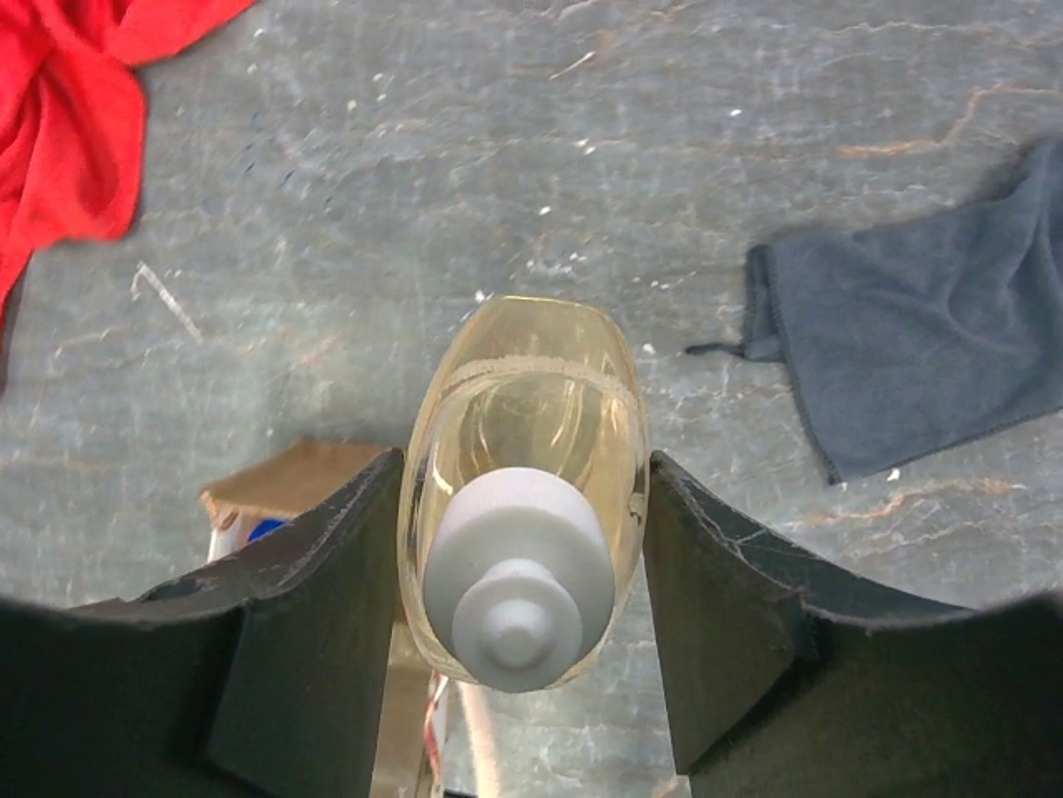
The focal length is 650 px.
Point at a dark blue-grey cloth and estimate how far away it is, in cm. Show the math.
Location: (914, 331)
Edge pixels: (870, 230), (948, 446)
Apparent size = √((948 - 870)² + (446 - 230)²) = 230 px
Real size ≈ 17.0 cm
Distance from the camera = focal length × real size / apparent size = 650 × 17.0 / 230 = 48.0 cm
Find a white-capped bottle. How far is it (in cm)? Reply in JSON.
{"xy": [522, 506], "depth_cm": 10.9}
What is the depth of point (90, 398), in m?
0.461
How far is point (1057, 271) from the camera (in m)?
0.450
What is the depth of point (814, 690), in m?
0.059
